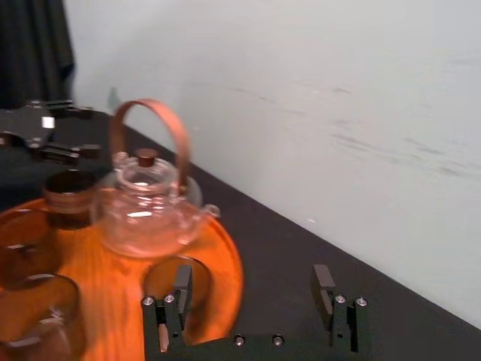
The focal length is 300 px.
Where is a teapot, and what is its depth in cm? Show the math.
Pixel: (154, 216)
Edges: (160, 102), (160, 256)
Span in the image = 256 - 102 = 154 px
Real span ≈ 18.1 cm
Depth = focal length · real span / span in the image = 300 · 18.1 / 154 = 35.3 cm
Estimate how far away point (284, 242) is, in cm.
44.7
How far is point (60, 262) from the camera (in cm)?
33.8
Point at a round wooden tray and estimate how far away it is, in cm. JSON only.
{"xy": [107, 277], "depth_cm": 33.8}
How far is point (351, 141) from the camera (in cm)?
40.7
